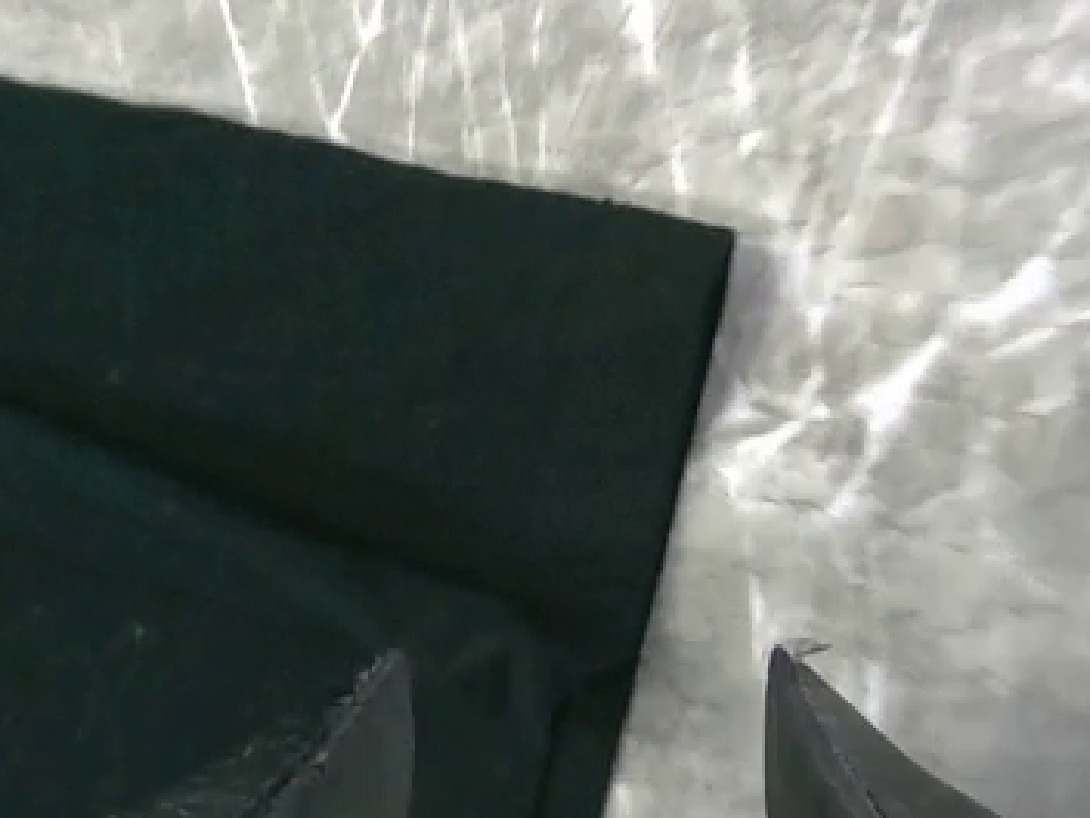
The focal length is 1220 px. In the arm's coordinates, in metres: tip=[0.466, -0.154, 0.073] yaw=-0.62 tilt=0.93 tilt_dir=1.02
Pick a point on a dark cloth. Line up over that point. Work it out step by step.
Dark cloth: at (60, 426)
Where the gripper would land: (628, 662)
Gap right in the picture ≈ -0.101 m
Gap up in the picture ≈ 0.041 m
Picture right, in the arm's axes = (cos(yaw), sin(yaw)) = (cos(-0.62), sin(-0.62)) = (0.814, -0.581)
Picture up, in the arm's axes = (-sin(yaw), cos(yaw)) = (0.581, 0.814)
Move = gap right × picture right + gap up × picture up = -0.101 × (0.814, -0.581) + 0.041 × (0.581, 0.814) = (-0.058, 0.092) m
New position = tip + move = (0.466, -0.154) + (-0.058, 0.092) = (0.408, -0.062) m
Distance to move = √((-0.058)² + 0.092²) = 0.109 m
Already lined up (within 0.02 m)? 0.109 ≥ 0.02, so no
